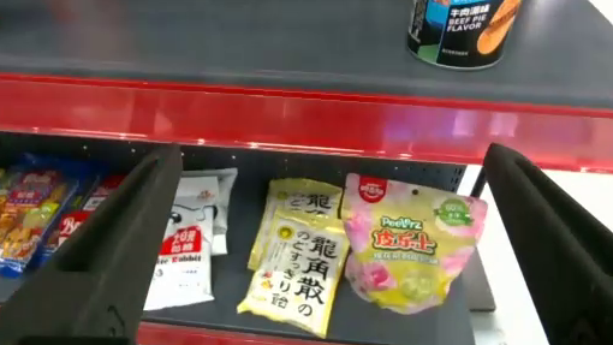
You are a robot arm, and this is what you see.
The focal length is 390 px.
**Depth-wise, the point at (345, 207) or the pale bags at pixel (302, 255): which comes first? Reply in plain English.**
Depth-wise, of the point at (345, 207) and the pale bags at pixel (302, 255), the nearer is the point at (345, 207).

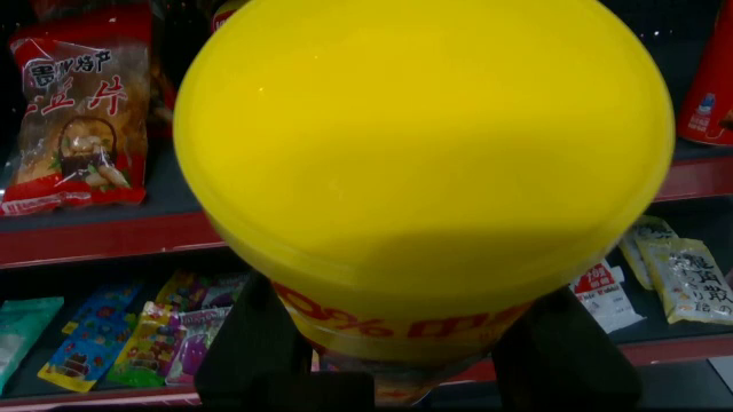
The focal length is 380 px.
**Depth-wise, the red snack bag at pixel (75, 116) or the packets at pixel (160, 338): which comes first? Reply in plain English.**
Depth-wise, of the red snack bag at pixel (75, 116) and the packets at pixel (160, 338), the nearer is the red snack bag.

